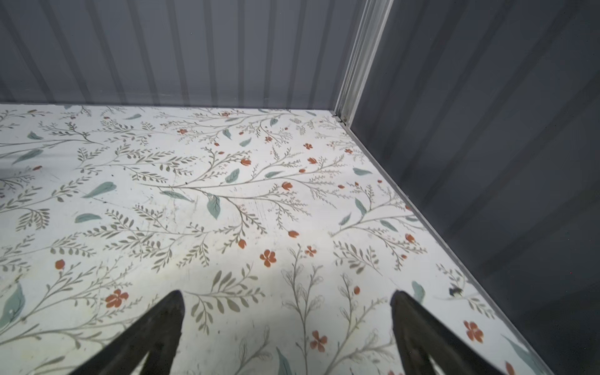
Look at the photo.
Prompt: Which object, the point at (239,74) or the point at (438,179), has more distance to the camera?
Response: point at (239,74)

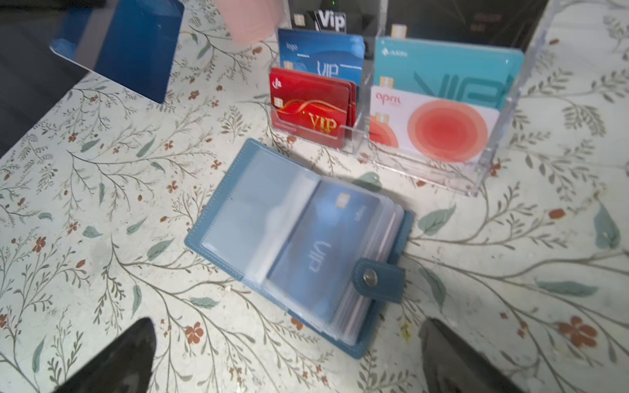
Prompt: Which object, the point at (497,381) or the point at (170,279), has more distance to the camera?
Response: point at (170,279)

